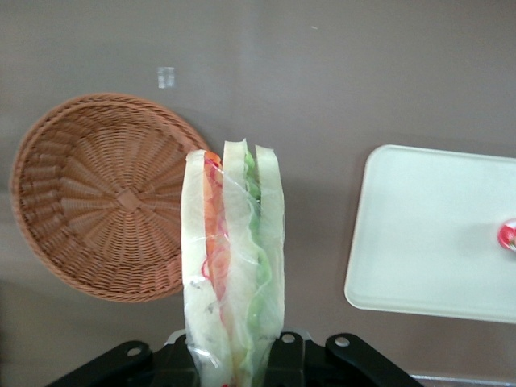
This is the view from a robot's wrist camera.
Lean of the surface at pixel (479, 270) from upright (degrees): 89
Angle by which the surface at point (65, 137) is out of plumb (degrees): 30
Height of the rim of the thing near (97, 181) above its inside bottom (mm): 43
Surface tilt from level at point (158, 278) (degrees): 59
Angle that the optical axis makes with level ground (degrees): 79
